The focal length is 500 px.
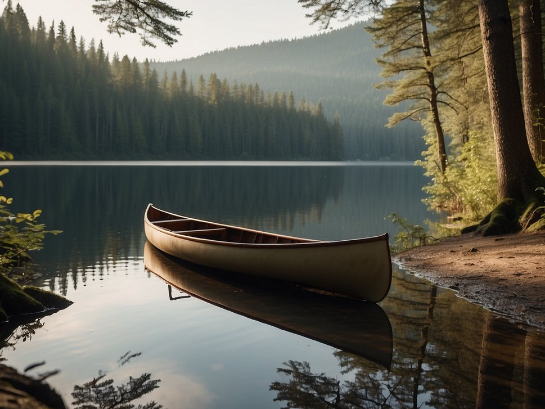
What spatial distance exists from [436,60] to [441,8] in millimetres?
1780

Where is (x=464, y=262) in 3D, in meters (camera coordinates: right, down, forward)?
(3.62, 1.09, 9.38)

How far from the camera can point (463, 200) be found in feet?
55.7

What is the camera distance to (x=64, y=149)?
250 ft

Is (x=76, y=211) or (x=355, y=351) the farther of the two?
(x=76, y=211)

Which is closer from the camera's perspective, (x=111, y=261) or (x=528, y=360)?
(x=528, y=360)

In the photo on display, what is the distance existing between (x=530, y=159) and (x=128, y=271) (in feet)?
30.1

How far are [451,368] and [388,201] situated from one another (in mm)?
24214

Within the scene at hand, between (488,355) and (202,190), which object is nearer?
(488,355)

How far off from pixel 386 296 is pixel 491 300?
1.59 meters

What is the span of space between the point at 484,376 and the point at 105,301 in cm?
597

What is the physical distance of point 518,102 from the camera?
10.9 m

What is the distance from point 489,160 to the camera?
15.0 metres

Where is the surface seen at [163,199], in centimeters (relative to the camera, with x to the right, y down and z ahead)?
(-586, -24, 2657)

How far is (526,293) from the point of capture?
23.2 ft

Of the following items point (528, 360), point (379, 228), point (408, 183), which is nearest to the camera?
point (528, 360)

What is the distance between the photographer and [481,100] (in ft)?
65.7

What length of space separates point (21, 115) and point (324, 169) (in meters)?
44.7

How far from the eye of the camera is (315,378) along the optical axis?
4924mm

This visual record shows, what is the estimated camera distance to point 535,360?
4.99 m

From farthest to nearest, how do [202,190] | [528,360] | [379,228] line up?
1. [202,190]
2. [379,228]
3. [528,360]

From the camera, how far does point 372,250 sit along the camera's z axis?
739 centimetres

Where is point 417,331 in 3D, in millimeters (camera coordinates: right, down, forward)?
(1827, 1594, 6284)
